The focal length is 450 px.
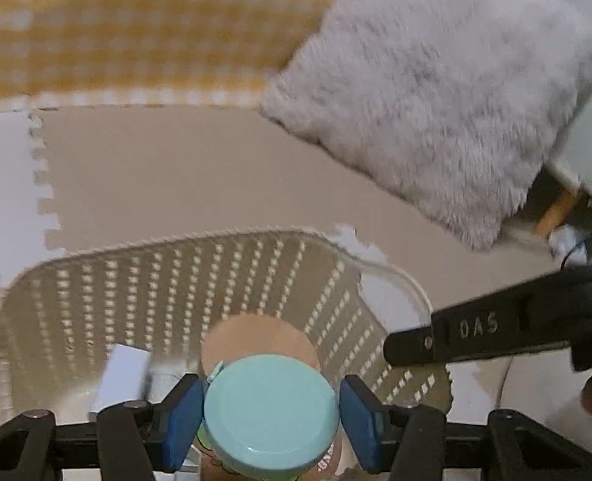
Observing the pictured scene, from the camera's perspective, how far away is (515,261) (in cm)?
55.3

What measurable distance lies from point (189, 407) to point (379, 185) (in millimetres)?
480

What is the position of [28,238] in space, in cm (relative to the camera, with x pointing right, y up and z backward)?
(-21.5, 0.5, -32.1)

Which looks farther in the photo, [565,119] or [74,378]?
[565,119]

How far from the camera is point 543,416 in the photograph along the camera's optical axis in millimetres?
264

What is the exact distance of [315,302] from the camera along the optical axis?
28.1 centimetres

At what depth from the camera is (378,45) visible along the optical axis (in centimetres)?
51.8

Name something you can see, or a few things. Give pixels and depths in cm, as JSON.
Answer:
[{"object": "mint-green round plastic lid", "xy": [272, 413], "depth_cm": 13.6}, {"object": "white box", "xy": [123, 374], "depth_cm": 21.7}, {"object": "cream woven-plastic basket", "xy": [176, 274], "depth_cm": 23.5}, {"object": "round wooden lid", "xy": [255, 341], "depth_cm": 25.5}]

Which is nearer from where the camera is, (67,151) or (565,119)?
(67,151)

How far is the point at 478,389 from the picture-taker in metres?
0.343

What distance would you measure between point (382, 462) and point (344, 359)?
167mm

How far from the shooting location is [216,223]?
409 mm

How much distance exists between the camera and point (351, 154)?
0.568m

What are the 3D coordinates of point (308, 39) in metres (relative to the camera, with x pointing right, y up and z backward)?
(0.021, 0.290, -0.608)

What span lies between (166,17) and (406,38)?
28.8 centimetres

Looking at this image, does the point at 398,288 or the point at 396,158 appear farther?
the point at 396,158

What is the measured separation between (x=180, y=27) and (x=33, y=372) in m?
0.457

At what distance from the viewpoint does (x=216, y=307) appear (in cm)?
26.7
